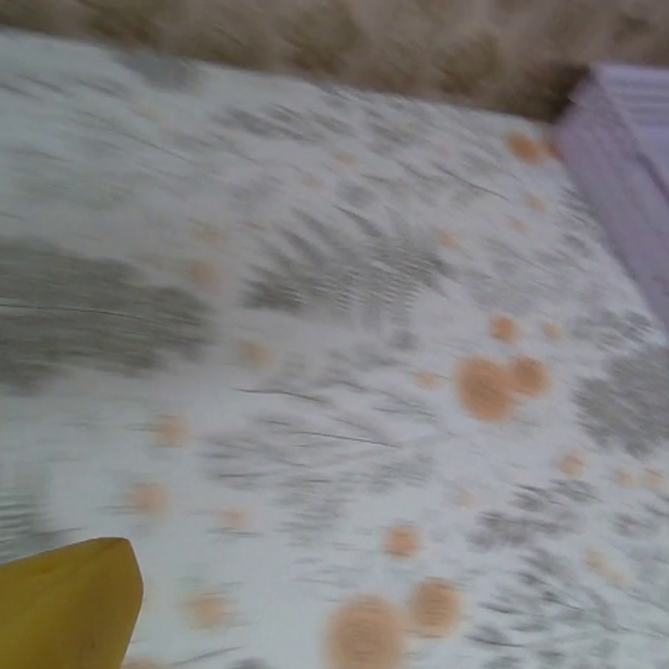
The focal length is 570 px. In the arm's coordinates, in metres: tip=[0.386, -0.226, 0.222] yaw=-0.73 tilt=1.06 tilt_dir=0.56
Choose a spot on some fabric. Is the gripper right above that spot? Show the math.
Fabric: at (319, 343)
Spot straight below the gripper: (220, 645)
Error right in the picture ≈ 0.032 m
Error up in the picture ≈ 0.165 m
Picture right, in the arm's axes = (cos(yaw), sin(yaw)) = (cos(-0.73), sin(-0.73)) = (0.745, -0.667)
Picture up, in the arm's axes = (-sin(yaw), cos(yaw)) = (0.667, 0.745)
Move = error right × picture right + error up × picture up = 0.032 × (0.745, -0.667) + 0.165 × (0.667, 0.745) = (0.134, 0.102) m
Goal = tip + move = (0.386, -0.226) + (0.134, 0.102) = (0.520, -0.124) m
Length of the move = √(0.134² + 0.102²) = 0.168 m
Lined up (within 0.02 m)? 0.168 ≥ 0.02, so no
